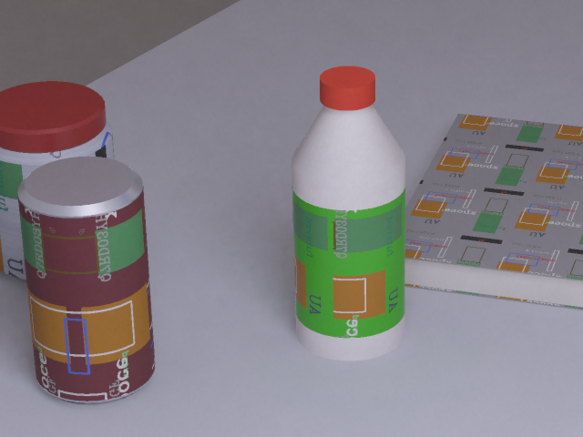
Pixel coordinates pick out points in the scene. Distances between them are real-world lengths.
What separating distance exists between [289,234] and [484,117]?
0.596ft

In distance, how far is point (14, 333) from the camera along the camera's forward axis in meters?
1.133

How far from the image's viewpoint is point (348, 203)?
1052 mm

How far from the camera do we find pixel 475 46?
1490 millimetres

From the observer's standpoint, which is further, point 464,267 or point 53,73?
point 53,73

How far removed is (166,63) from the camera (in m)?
1.476

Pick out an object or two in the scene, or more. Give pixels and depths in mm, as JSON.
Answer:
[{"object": "bottle", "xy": [349, 224], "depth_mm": 1058}]

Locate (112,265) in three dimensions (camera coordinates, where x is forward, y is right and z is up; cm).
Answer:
(102.5, -9.4, -2.5)

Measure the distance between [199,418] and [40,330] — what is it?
9.7 cm

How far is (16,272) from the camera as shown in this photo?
3.863ft

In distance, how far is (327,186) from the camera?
1050 millimetres

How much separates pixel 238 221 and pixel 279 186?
0.055m

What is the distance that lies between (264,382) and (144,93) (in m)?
0.403

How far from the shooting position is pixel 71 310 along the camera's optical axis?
103.3cm

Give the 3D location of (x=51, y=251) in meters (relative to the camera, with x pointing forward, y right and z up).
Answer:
(1.020, -0.125, -0.017)

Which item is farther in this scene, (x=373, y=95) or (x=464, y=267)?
(x=464, y=267)

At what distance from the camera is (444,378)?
1.080 m

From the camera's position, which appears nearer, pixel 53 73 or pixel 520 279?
pixel 520 279
